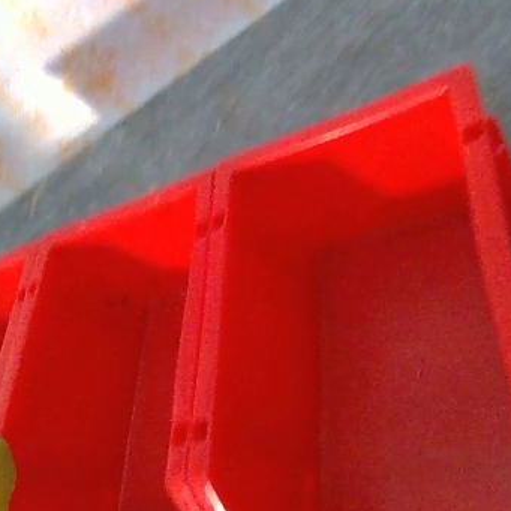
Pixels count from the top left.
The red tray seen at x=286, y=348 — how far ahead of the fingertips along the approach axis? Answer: Approximately 14.7cm
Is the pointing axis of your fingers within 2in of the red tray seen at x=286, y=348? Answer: No
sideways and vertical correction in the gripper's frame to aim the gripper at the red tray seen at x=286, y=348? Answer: 1.0cm to the left / 8.3cm down
